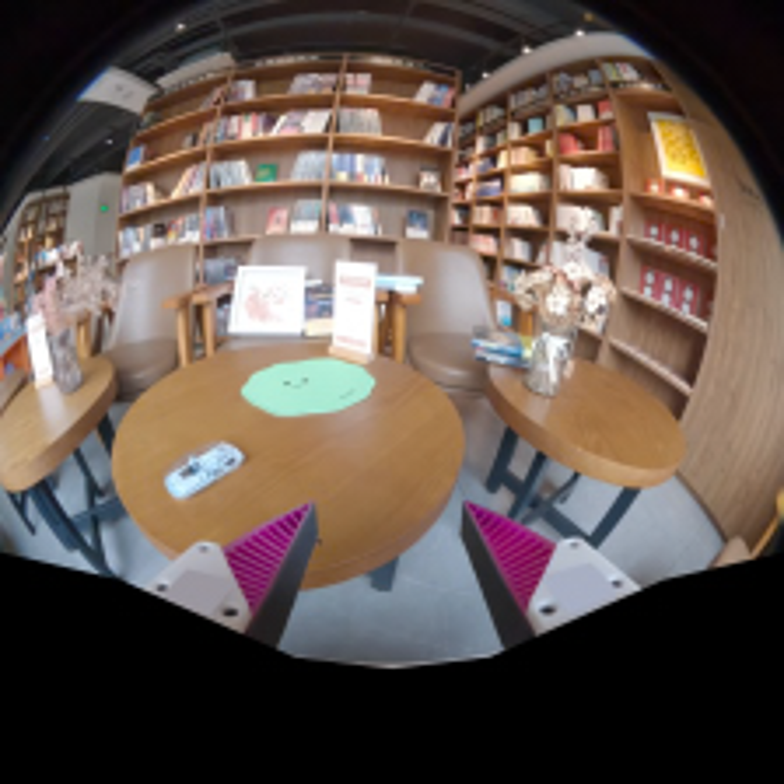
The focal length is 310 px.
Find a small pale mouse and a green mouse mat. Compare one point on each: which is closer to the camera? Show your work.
Small pale mouse: pixel (204, 467), depth ≈ 31.1 cm
Green mouse mat: pixel (309, 386), depth ≈ 55.2 cm
Comparison: 31.1 < 55.2
Closer: small pale mouse
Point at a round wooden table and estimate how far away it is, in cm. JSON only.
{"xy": [334, 474], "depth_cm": 36.1}
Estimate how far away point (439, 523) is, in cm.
93.6
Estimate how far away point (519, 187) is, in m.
2.43
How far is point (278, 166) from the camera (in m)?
1.68
